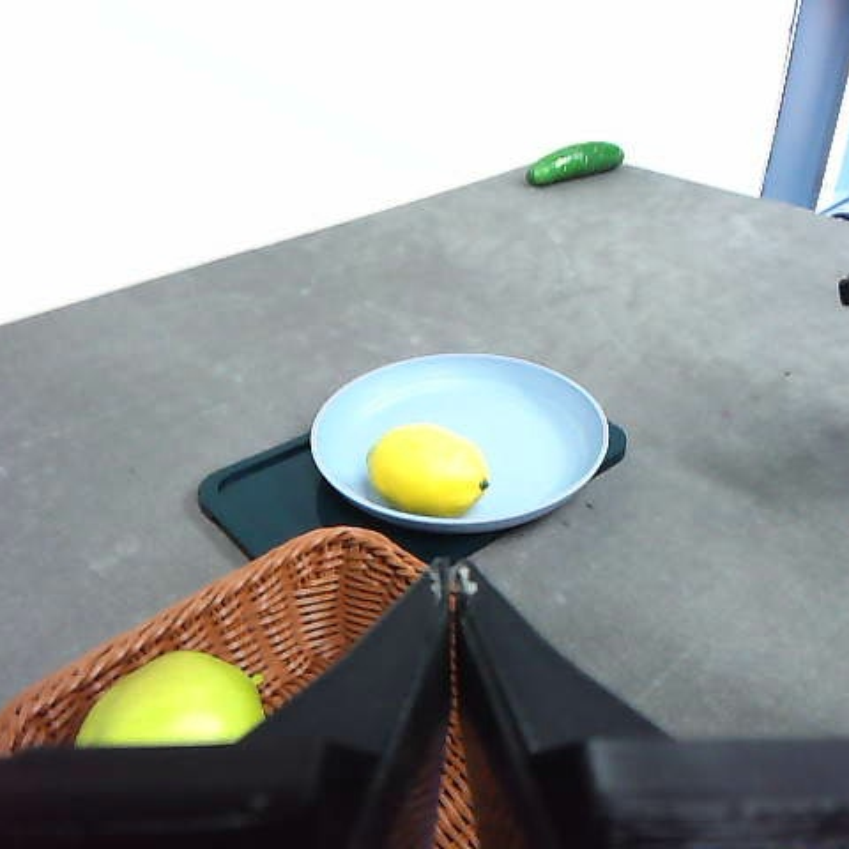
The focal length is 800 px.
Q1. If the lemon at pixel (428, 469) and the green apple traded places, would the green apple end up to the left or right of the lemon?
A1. right

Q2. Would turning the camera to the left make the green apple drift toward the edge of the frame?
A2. no

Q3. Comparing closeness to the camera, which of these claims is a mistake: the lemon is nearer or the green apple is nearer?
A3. the lemon is nearer

